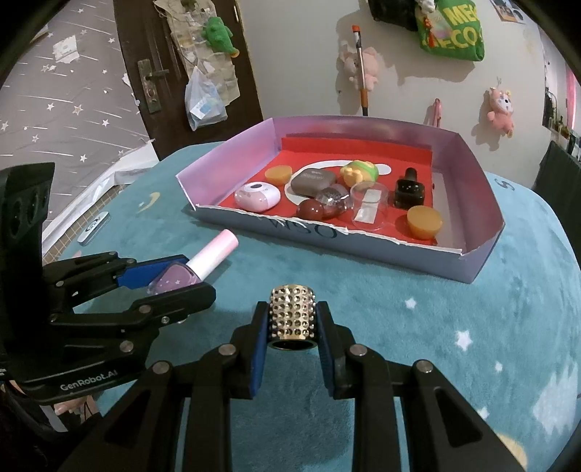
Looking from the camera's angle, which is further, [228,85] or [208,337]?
[228,85]

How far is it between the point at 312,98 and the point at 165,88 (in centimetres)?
81.1

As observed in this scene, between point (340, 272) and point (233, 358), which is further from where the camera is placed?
point (340, 272)

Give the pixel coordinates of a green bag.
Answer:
(452, 32)

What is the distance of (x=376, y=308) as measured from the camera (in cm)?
15.4

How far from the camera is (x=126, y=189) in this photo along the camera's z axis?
0.469 meters

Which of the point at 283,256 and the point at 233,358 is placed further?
the point at 283,256

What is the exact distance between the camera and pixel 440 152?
253 mm

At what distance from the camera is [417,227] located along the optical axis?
0.177 m

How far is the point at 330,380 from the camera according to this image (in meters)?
0.072

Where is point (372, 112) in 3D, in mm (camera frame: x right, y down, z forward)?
(439, -757, 977)

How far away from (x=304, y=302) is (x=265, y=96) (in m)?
1.471

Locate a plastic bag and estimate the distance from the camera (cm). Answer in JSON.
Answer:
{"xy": [203, 101], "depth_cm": 75.3}

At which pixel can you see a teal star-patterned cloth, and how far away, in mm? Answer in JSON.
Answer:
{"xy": [453, 290], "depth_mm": 146}

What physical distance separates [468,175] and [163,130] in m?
1.014

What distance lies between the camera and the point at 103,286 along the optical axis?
4.70 inches

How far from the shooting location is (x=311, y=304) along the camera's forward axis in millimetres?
113

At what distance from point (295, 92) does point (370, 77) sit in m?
0.484

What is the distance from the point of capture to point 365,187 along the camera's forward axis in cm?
20.2

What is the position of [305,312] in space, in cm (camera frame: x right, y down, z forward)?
(0.7, 3.0, 10.7)
